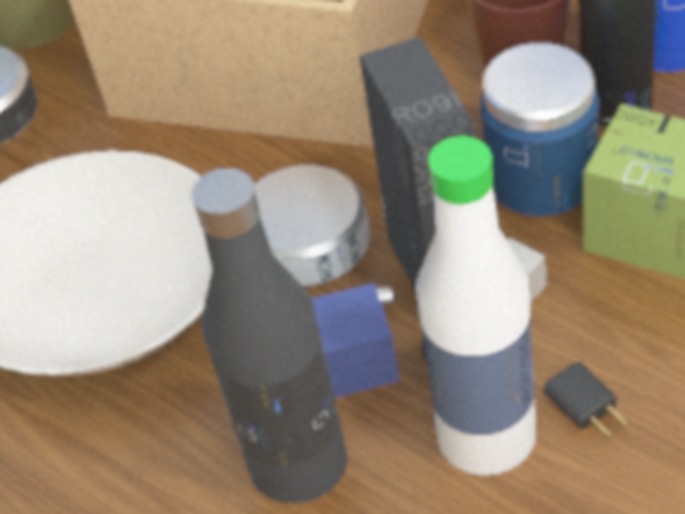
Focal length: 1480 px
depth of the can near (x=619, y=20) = 98.1 centimetres
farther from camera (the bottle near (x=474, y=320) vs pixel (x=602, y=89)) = pixel (x=602, y=89)
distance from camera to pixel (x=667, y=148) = 93.2 centimetres
